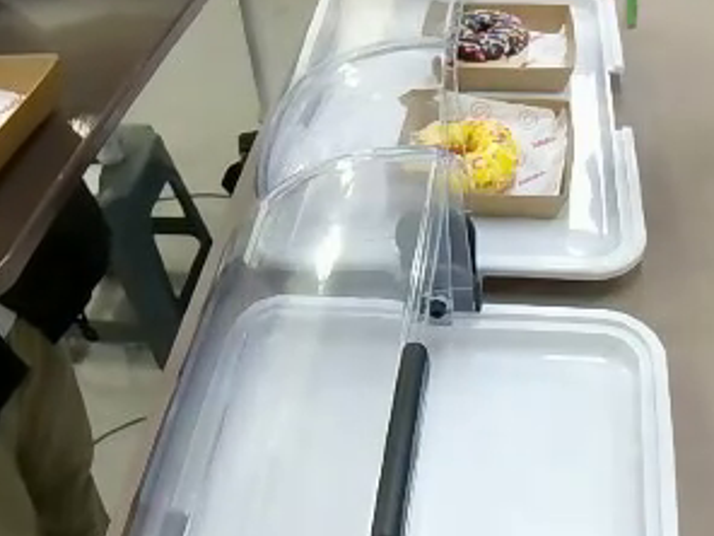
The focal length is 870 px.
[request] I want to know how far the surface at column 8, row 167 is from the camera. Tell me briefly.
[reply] 0.484 metres from the camera.
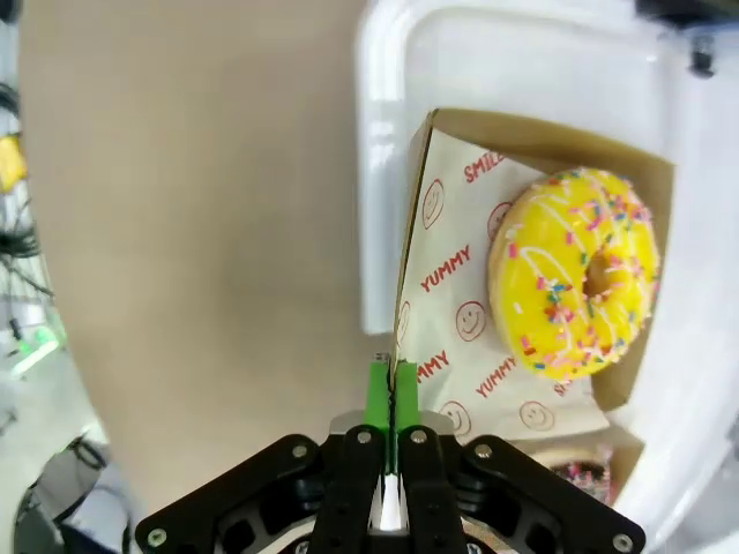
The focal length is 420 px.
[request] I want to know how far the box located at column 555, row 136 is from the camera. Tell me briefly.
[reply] 0.145 metres from the camera.
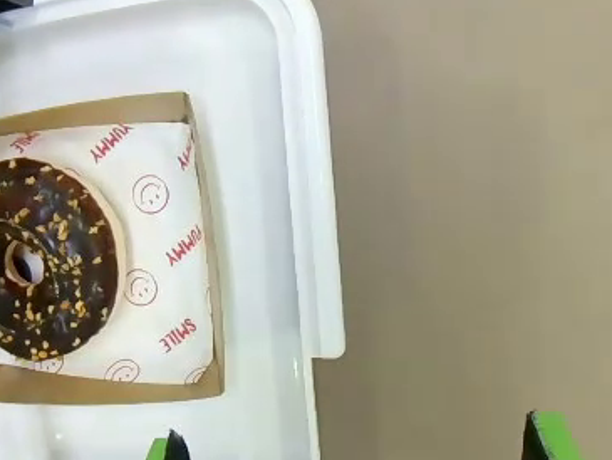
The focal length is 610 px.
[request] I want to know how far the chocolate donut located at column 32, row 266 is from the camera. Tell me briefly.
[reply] 0.257 metres from the camera.
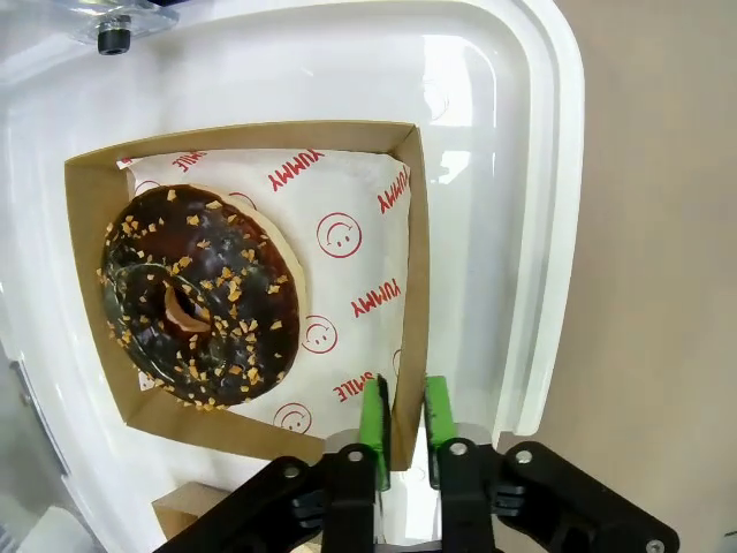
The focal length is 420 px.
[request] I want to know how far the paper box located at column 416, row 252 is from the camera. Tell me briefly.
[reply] 0.139 metres from the camera.
